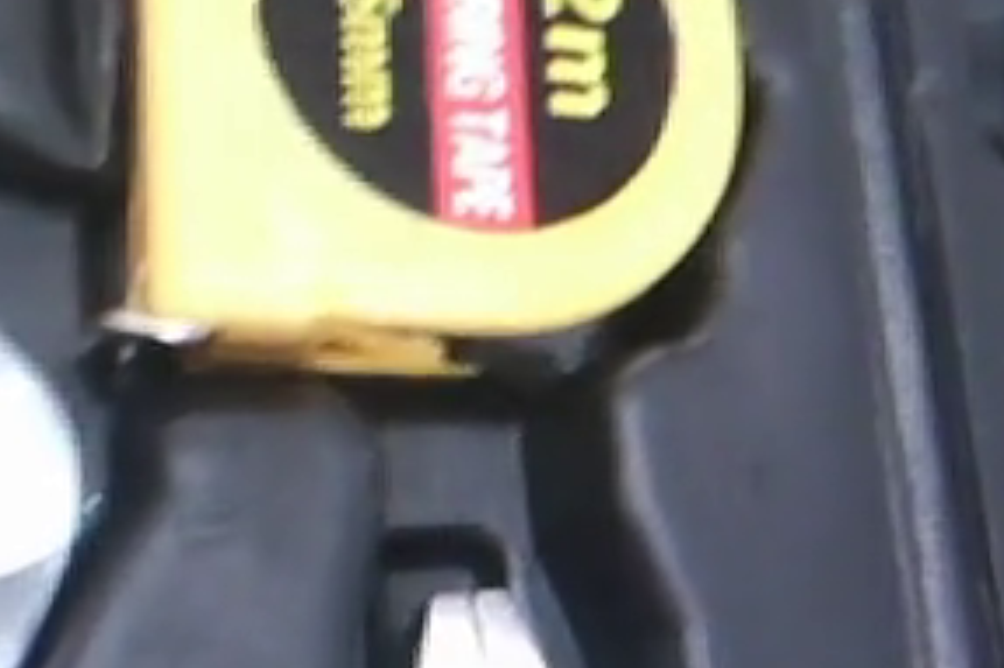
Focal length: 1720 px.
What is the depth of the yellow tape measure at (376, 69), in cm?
16.3
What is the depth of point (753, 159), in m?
0.17
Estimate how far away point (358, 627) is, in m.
0.15
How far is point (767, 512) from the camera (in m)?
0.17
